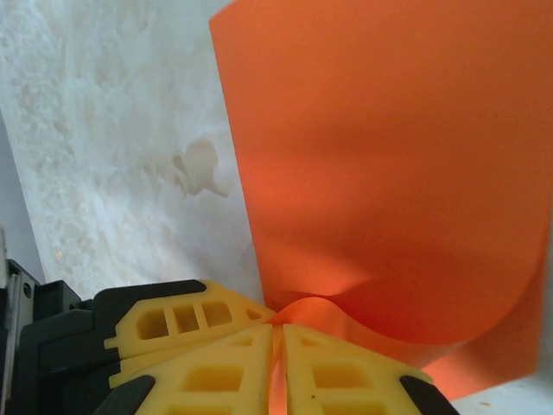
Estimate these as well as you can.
Between the surface at <335, 244> and the surface at <510, 178>, the one that comes first in depth is the surface at <510, 178>.
Between the surface at <489, 326> and the surface at <218, 63>, the one that comes first in depth is the surface at <489, 326>.
Between the surface at <306, 290> and the surface at <98, 94>, the one that comes first in depth is the surface at <306, 290>.
The surface at <507, 90> has a depth from the camera of 72 mm.
The distance separating the surface at <335, 244> and the surface at <510, 178> is roughly 54 mm.
